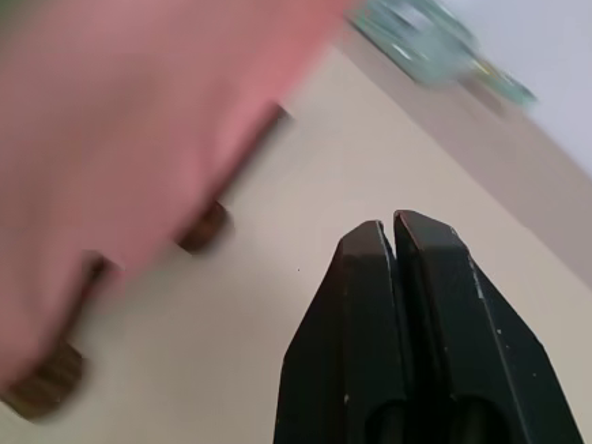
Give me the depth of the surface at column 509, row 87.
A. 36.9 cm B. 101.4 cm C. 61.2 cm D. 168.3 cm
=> C
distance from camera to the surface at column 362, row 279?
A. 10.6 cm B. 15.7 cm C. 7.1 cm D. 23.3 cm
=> C
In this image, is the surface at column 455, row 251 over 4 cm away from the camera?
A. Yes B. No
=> A
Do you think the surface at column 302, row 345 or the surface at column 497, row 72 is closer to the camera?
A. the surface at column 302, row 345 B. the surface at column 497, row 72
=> A
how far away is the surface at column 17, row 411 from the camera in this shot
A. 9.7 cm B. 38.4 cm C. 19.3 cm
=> C
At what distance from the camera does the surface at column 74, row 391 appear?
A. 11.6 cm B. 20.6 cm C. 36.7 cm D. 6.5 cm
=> B
